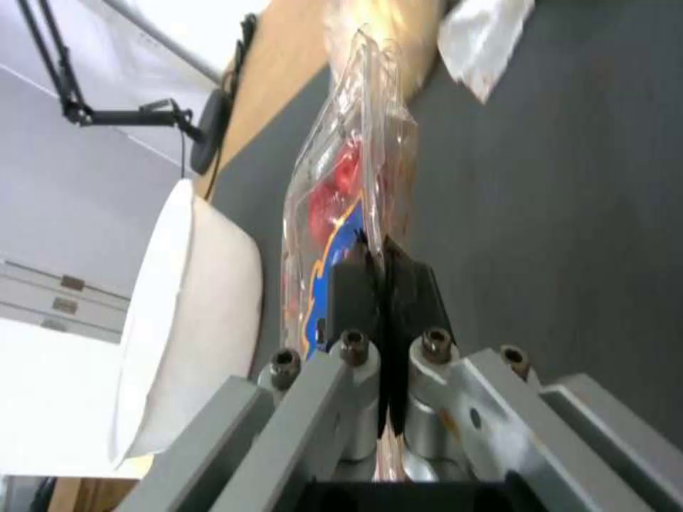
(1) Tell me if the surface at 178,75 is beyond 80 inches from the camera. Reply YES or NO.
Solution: NO
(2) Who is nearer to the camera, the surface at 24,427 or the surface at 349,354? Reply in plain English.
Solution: Going with the surface at 349,354.
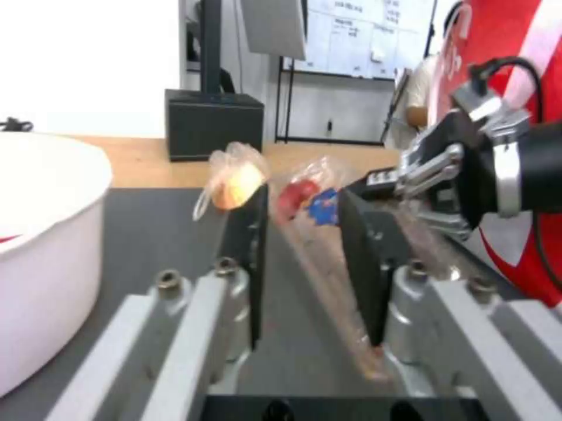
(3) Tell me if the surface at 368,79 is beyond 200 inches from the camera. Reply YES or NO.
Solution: NO
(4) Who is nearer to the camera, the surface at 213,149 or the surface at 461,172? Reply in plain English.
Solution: Going with the surface at 461,172.
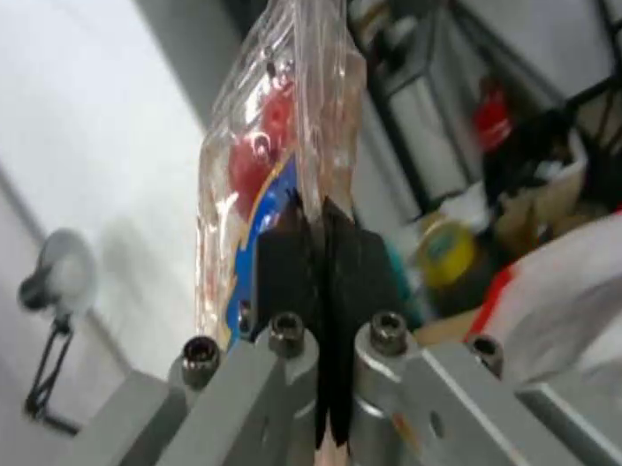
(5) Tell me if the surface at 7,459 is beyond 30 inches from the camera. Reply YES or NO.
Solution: YES
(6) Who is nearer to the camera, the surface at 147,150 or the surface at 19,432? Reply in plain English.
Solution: Going with the surface at 147,150.
